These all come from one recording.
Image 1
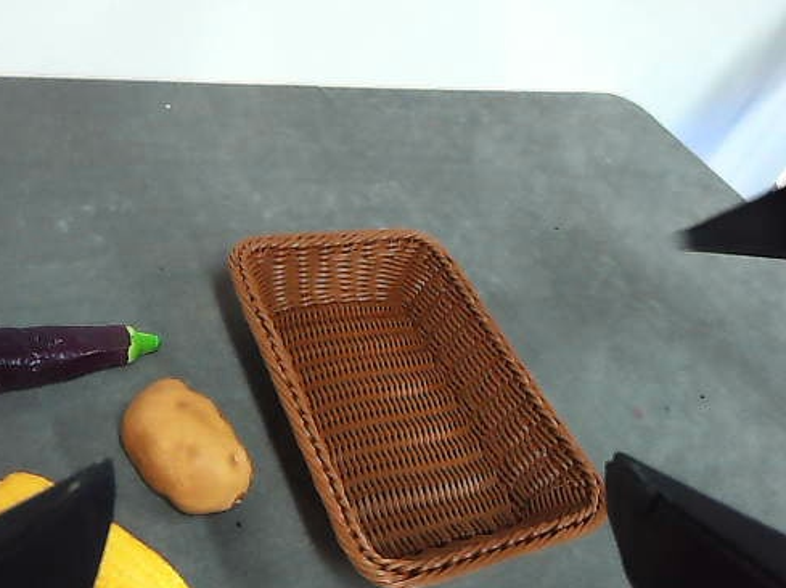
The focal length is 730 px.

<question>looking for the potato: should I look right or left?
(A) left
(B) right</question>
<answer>A</answer>
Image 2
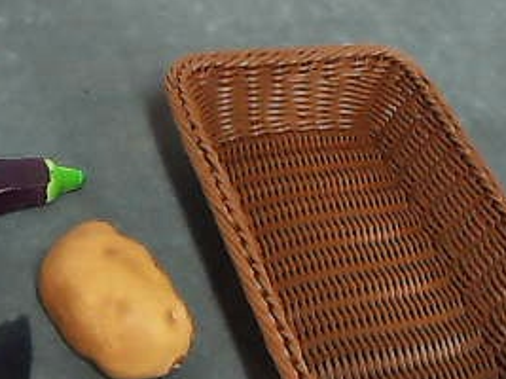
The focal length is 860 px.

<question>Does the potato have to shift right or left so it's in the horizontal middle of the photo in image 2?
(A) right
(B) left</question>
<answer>A</answer>
